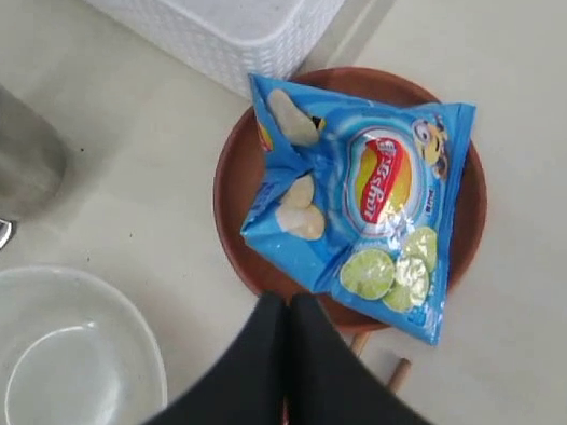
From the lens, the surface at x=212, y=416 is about 2.8in away.
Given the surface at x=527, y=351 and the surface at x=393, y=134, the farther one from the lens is the surface at x=527, y=351.
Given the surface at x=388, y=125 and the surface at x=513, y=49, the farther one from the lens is the surface at x=513, y=49.
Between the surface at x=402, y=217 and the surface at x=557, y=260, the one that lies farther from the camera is the surface at x=557, y=260.
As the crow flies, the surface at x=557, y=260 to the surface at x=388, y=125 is 5.2in.
